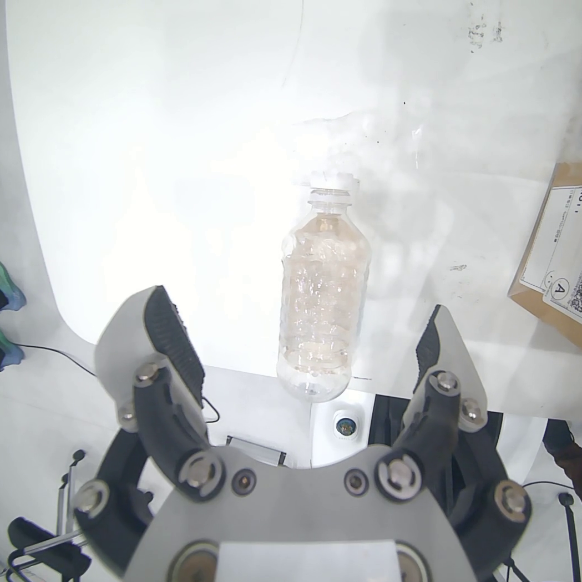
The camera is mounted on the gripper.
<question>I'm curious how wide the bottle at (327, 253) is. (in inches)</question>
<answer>~2.5 inches.</answer>
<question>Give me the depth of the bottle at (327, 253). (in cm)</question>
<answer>~18.1 centimetres.</answer>
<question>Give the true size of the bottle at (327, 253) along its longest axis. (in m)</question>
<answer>~0.175 metres.</answer>
